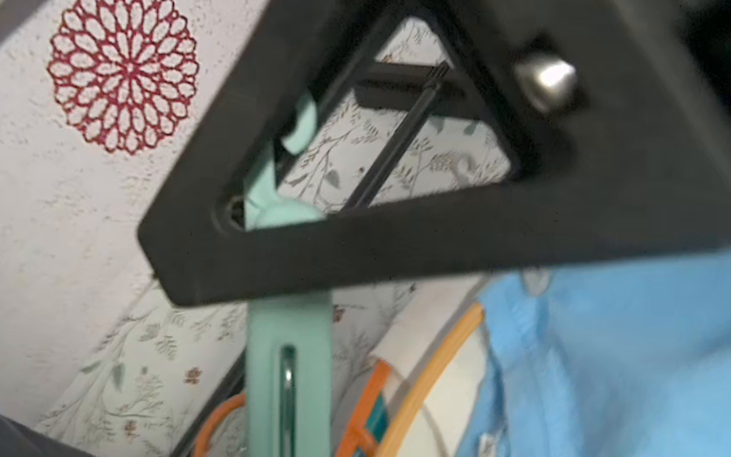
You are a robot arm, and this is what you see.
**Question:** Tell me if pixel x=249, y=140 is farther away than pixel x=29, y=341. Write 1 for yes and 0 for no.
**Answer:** 0

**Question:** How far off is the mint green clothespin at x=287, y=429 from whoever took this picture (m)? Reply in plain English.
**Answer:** The mint green clothespin at x=287, y=429 has a depth from the camera of 0.085 meters.

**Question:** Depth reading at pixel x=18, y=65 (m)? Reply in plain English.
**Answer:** The z-distance from the camera to pixel x=18, y=65 is 0.487 meters.

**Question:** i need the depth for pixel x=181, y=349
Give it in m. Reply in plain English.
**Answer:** Pixel x=181, y=349 sits 0.544 meters from the camera.

